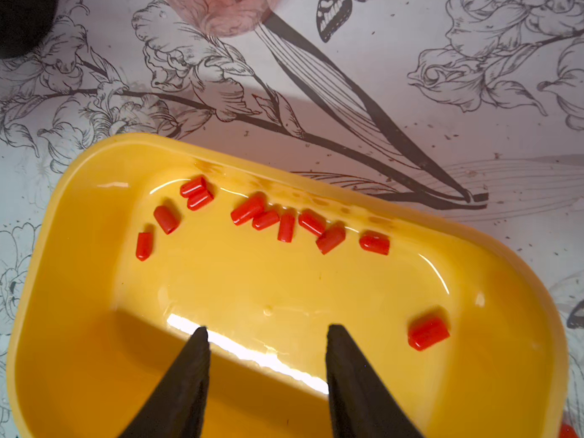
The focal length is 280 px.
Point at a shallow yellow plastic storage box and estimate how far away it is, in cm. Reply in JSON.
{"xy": [108, 315], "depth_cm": 20.3}
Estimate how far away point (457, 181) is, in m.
0.18
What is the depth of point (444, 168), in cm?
18.5
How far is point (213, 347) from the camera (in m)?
0.20
